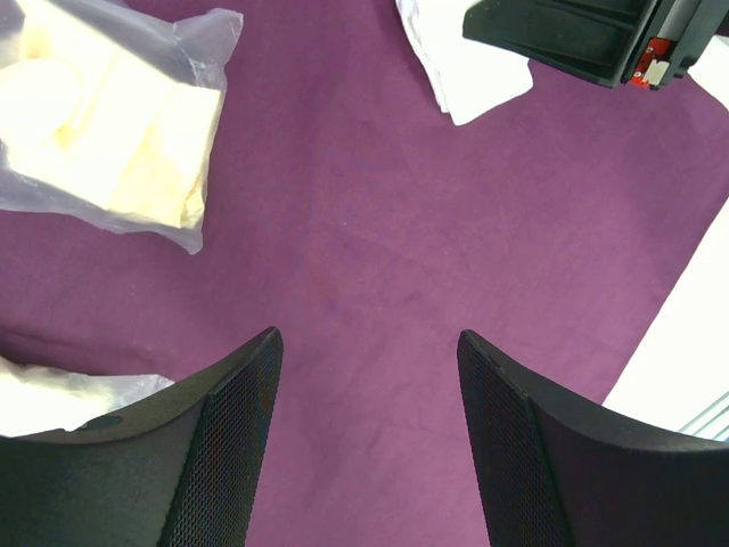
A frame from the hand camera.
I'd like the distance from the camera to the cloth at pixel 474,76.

23.3 cm.

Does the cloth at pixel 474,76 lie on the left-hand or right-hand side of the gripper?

Right.

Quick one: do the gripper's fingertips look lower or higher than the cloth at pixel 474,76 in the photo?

Lower.

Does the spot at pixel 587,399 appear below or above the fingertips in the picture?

Below.

